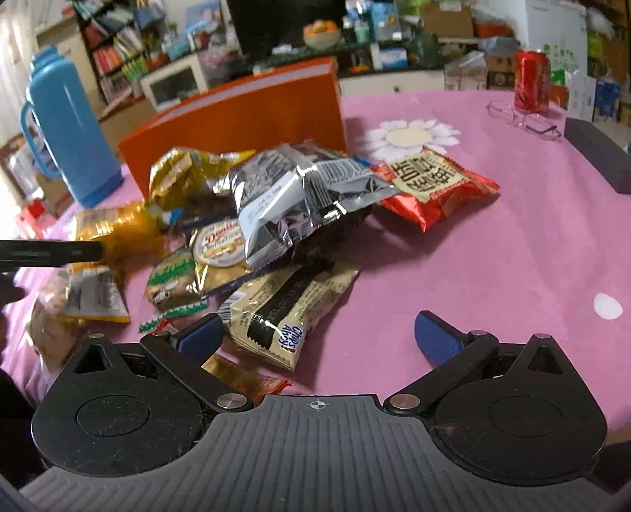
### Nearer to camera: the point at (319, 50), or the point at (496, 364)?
point at (496, 364)

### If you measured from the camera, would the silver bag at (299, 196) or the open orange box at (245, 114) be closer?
silver bag

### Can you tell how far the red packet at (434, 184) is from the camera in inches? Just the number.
8.0

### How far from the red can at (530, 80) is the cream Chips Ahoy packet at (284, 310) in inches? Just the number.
19.1

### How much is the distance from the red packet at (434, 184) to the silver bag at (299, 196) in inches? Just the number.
4.1

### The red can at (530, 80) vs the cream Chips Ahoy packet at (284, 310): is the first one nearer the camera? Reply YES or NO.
NO

